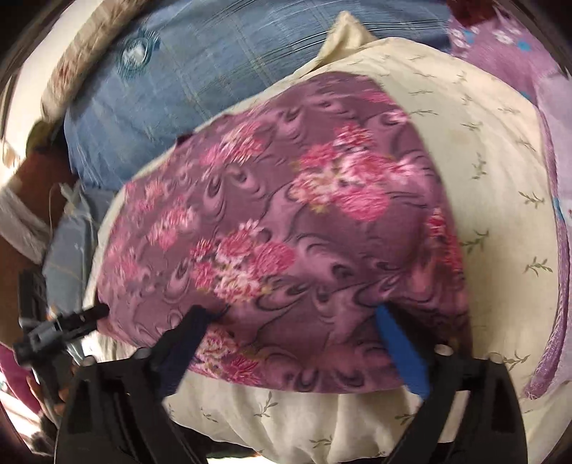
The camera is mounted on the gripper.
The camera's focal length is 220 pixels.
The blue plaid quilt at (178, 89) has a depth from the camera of 351 millimetres.
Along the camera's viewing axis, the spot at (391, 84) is 169 millimetres out.
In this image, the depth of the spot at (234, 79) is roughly 337 millimetres.
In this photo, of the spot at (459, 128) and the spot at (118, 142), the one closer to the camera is the spot at (459, 128).
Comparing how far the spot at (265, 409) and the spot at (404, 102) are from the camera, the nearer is the spot at (265, 409).
